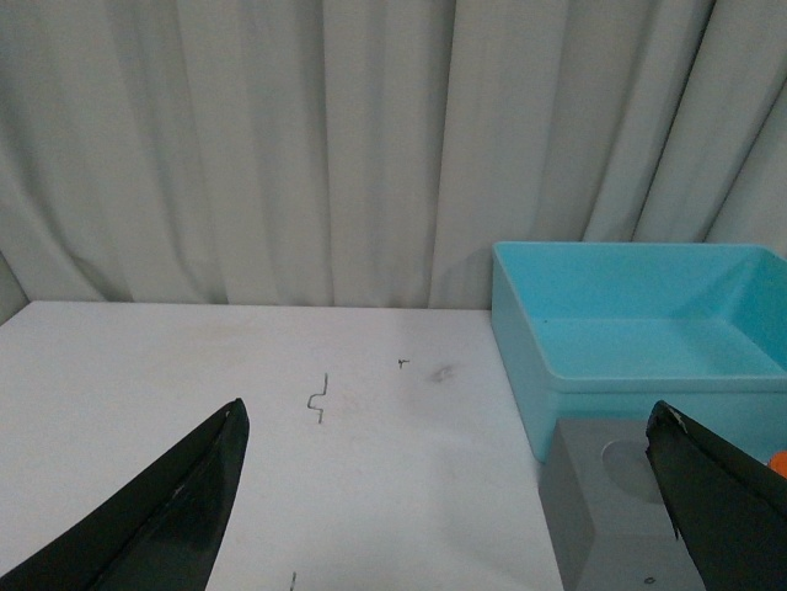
Prompt: distance from fingertips to the round-recess cube seen at (x=609, y=504)?
Response: about 9.6 inches

